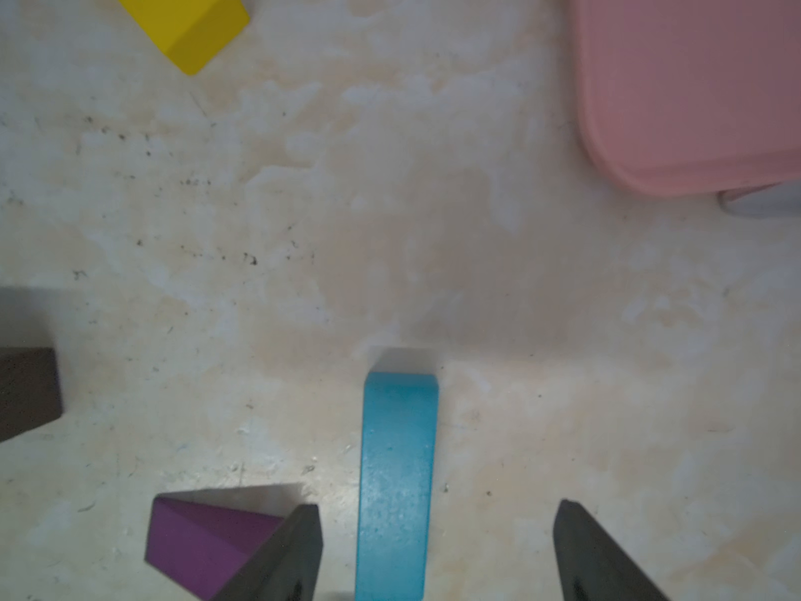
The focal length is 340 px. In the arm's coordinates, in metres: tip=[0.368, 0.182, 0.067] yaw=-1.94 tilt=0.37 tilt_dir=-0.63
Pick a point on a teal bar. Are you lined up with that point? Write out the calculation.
Teal bar: pixel (395, 484)
Spot straight below the gripper: (433, 441)
Offset right in the image: about -0.015 m
Offset up in the image: about -0.016 m
Image right, in the arm's axes = (cos(yaw), sin(yaw)) = (cos(-1.94), sin(-1.94)) = (-0.361, -0.933)
Image up, in the arm's axes = (-sin(yaw), cos(yaw)) = (0.933, -0.361)
Move = offset right * image right + offset up * image up = -0.015 * (-0.361, -0.933) + (-0.016) * (0.933, -0.361) = (-0.010, 0.020) m
New position = tip + move = (0.368, 0.182) + (-0.010, 0.020) = (0.358, 0.202) m
Length of the move = sqrt((-0.010)^2 + 0.020^2) = 0.022 m
Lined up (within 0.02 m)? 0.022 >= 0.02, so no
